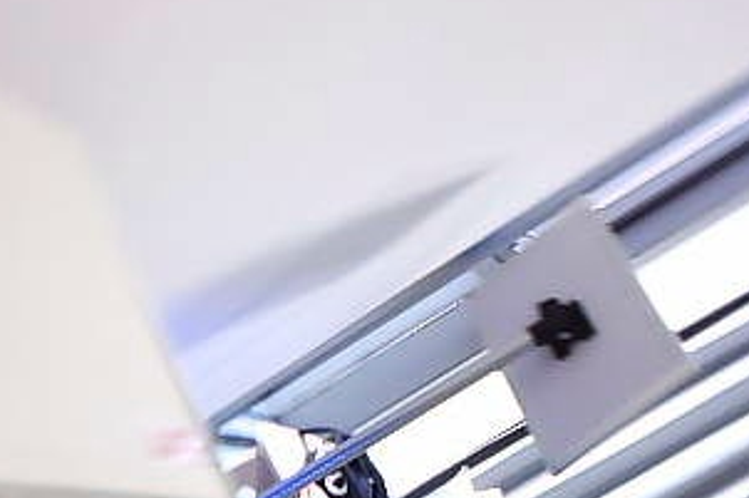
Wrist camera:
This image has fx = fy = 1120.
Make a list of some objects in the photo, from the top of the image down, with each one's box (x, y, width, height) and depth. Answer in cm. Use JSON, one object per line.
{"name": "white square panel", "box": [466, 208, 226, 263], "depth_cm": 128.0}
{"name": "black clamp knob", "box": [528, 297, 67, 62], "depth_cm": 134.1}

